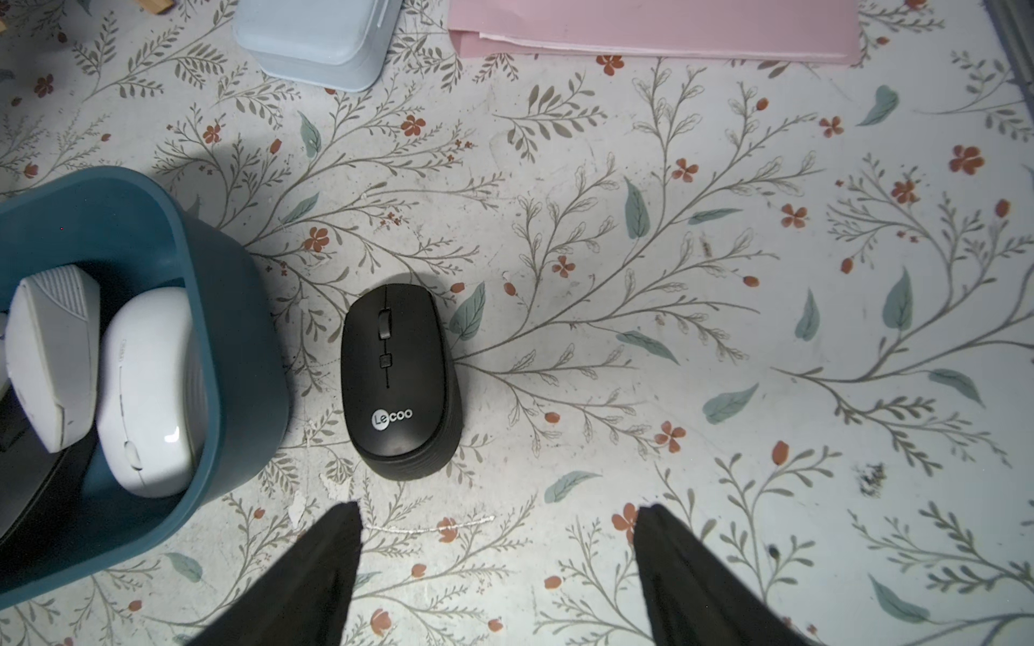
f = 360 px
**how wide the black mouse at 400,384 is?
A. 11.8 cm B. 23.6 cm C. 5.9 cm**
C.

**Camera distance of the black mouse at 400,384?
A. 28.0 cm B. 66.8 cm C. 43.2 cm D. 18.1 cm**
D.

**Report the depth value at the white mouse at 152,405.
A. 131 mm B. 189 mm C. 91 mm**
B.

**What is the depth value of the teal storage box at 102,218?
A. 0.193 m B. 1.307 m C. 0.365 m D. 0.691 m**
A.

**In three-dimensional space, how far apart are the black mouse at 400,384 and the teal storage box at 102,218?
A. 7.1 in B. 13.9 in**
A.

